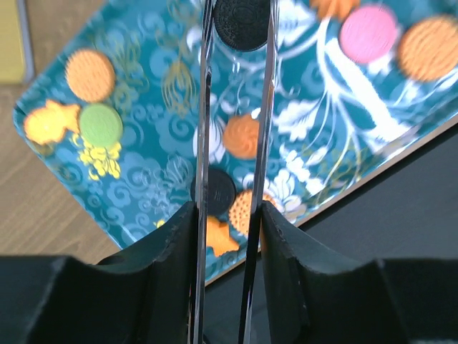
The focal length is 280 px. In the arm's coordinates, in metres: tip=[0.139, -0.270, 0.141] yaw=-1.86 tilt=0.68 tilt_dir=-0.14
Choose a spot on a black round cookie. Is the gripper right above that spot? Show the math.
Black round cookie: pixel (222, 186)
Going straight down, the gripper lands at: (246, 164)
Error right in the picture ~ -0.021 m
Error up in the picture ~ -0.019 m
Picture right, in the arm's axes = (cos(yaw), sin(yaw)) = (cos(-1.86), sin(-1.86)) = (-0.285, -0.958)
Picture up, in the arm's axes = (-sin(yaw), cos(yaw)) = (0.958, -0.285)
Move = error right * picture right + error up * picture up = -0.021 * (-0.285, -0.958) + (-0.019) * (0.958, -0.285) = (-0.012, 0.026) m
Goal = tip + move = (0.139, -0.270) + (-0.012, 0.026) = (0.127, -0.244) m
Length of the move = sqrt((-0.012)**2 + 0.026**2) = 0.029 m
Lined up (within 0.02 m)? 0.029 >= 0.02, so no
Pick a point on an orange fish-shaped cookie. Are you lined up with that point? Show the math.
Orange fish-shaped cookie: pixel (46, 125)
Going straight down, the gripper lands at: (246, 164)
Error right in the picture ~ -0.199 m
Error up in the picture ~ 0.040 m
Picture right, in the arm's axes = (cos(yaw), sin(yaw)) = (cos(-1.86), sin(-1.86)) = (-0.285, -0.958)
Picture up, in the arm's axes = (-sin(yaw), cos(yaw)) = (0.958, -0.285)
Move = error right * picture right + error up * picture up = -0.199 * (-0.285, -0.958) + 0.040 * (0.958, -0.285) = (0.095, 0.179) m
Goal = tip + move = (0.139, -0.270) + (0.095, 0.179) = (0.234, -0.091) m
Length of the move = sqrt(0.095**2 + 0.179**2) = 0.203 m
Lined up (within 0.02 m)? 0.203 >= 0.02, so no
